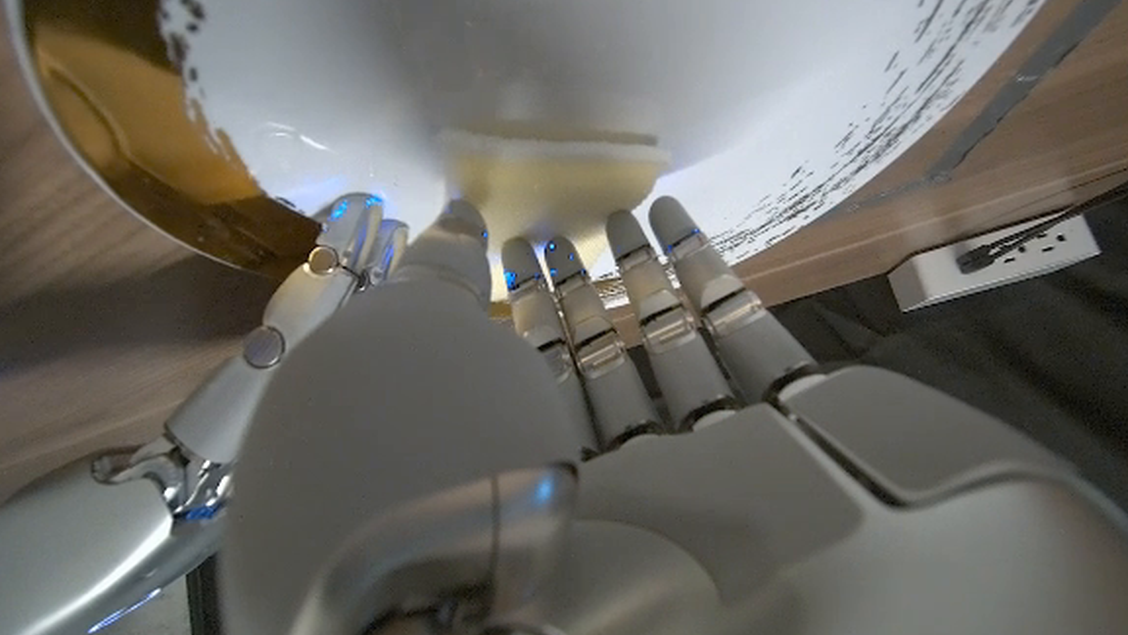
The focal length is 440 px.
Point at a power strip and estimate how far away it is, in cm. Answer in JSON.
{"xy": [991, 259], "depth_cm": 40.5}
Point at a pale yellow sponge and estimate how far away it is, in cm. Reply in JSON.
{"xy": [551, 159], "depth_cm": 13.7}
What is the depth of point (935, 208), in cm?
32.7
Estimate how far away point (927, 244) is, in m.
0.424
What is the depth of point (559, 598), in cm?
5.1
